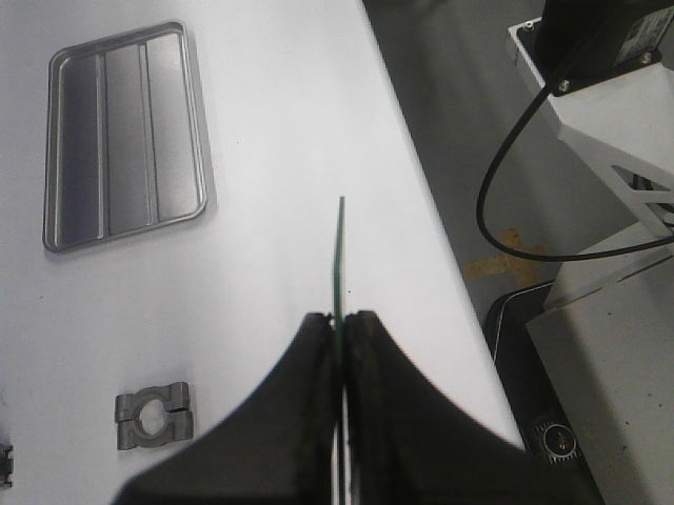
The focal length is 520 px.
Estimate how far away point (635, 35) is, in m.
0.37
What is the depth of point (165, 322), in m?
0.41
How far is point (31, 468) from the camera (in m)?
0.37
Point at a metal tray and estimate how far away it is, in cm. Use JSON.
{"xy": [124, 167], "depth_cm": 47.0}
